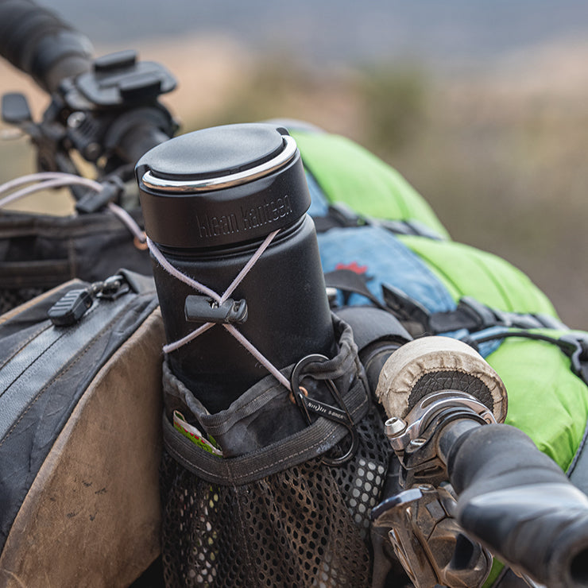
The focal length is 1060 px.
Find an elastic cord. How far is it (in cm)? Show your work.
Location: (220, 302)
Opposite edges: (147, 237), (288, 389)
Span in the image = √((288 − 147)² + (389 − 237)²) = 207 px
Real span ≈ 8.7 cm
Depth = focal length × real span / span in the image = 1060 × 8.7 / 207 = 44.6 cm
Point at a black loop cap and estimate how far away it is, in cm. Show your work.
Location: (221, 187)
Opposite edges: (141, 201), (303, 171)
Span in the image = √((303 − 141)² + (201 − 171)²) = 165 px
Real span ≈ 6.7 cm
Depth = focal length × real span / span in the image = 1060 × 6.7 / 165 = 43.0 cm
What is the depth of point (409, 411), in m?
0.437
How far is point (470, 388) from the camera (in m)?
0.438
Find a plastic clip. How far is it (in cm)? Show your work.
Location: (323, 407)
Opposite edges: (299, 361), (350, 458)
Span in the image = √((350 − 299)² + (458 − 361)²) = 110 px
Real span ≈ 4.7 cm
Depth = focal length × real span / span in the image = 1060 × 4.7 / 110 = 45.3 cm
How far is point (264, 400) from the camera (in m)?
0.447
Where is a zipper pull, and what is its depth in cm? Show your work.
Location: (85, 299)
Opposite edges: (49, 318), (125, 280)
Span in the image = √((125 − 49)² + (318 − 280)²) = 85 px
Real span ≈ 4.1 cm
Depth = focal length × real span / span in the image = 1060 × 4.1 / 85 = 51.1 cm
